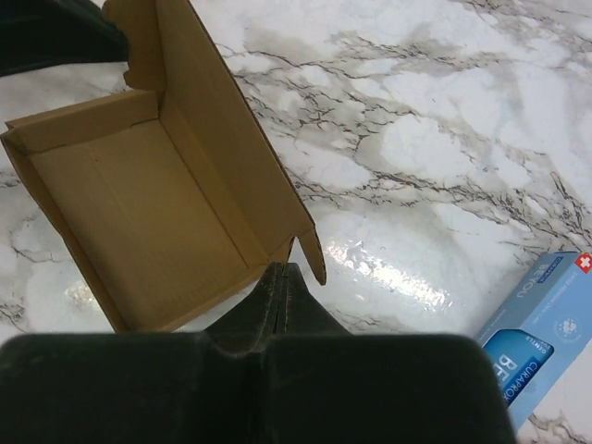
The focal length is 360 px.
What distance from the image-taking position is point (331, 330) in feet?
0.27

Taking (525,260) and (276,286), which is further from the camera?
(525,260)

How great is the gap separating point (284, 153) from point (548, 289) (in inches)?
7.15

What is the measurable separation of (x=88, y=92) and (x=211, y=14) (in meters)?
0.10

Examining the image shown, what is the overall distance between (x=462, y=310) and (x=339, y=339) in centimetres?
23.4

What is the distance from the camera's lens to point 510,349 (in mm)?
214

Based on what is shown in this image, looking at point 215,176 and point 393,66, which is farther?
point 393,66

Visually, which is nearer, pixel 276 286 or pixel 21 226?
pixel 276 286

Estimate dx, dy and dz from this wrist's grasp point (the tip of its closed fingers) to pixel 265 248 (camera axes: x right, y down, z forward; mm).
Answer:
(-15, -5, 77)

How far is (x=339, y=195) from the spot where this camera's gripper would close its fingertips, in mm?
108

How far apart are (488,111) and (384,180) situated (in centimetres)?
9.2

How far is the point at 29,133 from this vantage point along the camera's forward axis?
0.21 m

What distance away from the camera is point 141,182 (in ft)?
0.78

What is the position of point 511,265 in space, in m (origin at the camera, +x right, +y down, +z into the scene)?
(0.144, 0.028, 0.243)

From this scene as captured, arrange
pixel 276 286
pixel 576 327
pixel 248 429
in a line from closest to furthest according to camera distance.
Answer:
pixel 248 429
pixel 276 286
pixel 576 327

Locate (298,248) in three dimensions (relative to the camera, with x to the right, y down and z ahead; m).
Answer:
(0.000, 0.016, 0.239)

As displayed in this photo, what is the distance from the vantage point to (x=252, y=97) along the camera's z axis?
0.25 m

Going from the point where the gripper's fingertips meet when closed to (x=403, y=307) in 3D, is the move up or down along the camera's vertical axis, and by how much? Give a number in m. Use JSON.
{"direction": "down", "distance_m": 0.035}

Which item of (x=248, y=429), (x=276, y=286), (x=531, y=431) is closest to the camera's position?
(x=248, y=429)

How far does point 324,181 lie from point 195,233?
9.2 cm

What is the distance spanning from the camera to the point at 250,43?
25.3 cm

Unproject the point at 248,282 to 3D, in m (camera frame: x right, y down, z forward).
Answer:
(-0.032, 0.038, 0.235)

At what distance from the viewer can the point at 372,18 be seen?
0.848ft

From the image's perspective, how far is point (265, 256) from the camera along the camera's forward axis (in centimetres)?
23.3

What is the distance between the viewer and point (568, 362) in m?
0.21

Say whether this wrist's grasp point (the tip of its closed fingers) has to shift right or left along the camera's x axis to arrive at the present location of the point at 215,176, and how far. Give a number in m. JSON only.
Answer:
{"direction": "left", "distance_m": 0.047}

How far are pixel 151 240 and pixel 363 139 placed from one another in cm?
15.7
